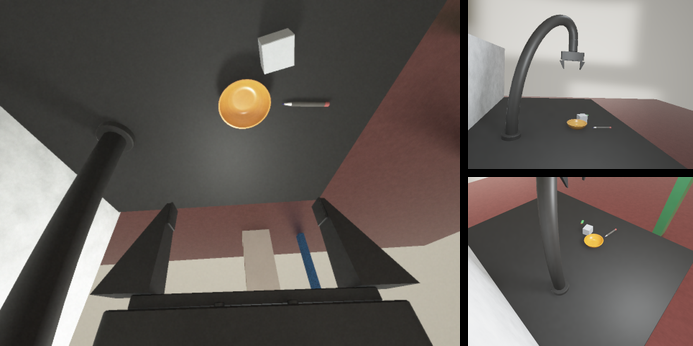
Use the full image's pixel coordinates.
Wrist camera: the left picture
From the camera's point of view, is the block near (x=277, y=50) or the bowl near (x=244, y=103) farther away?
bowl
Which lies at a shorter distance from the camera: the spot at pixel (x=446, y=64) or the pen near (x=307, y=103)?
pen near (x=307, y=103)
Could you estimate how far the spot at pixel (x=69, y=163) is from the camera in centimetres? Just the number.
54.9
Depth reading at the spot at pixel (x=121, y=214) in centimetres? Just the number.
242.8
Say the depth of the spot at pixel (x=348, y=60). Measure in centimetres. Just the number.
36.3
Measure the block near (x=277, y=50) to the pen near (x=307, y=103), straight line. Measure in centimetres. Just the number.
16.4
the depth at the spot at pixel (x=116, y=81) in centimetres? Just the number.
37.4
